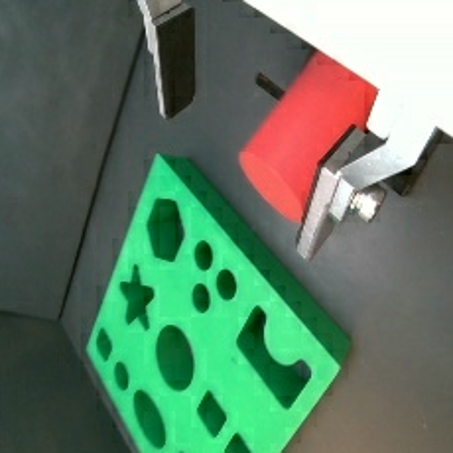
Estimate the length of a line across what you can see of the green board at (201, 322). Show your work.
Real size ≈ 24.2 cm
Opposite edges: (113, 401), (273, 258)
Size in the image = sqrt((273 - 113)^2 + (401 - 258)^2) = 215 px
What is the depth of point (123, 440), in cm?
44.6
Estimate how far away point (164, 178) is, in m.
0.320
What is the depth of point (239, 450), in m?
0.305
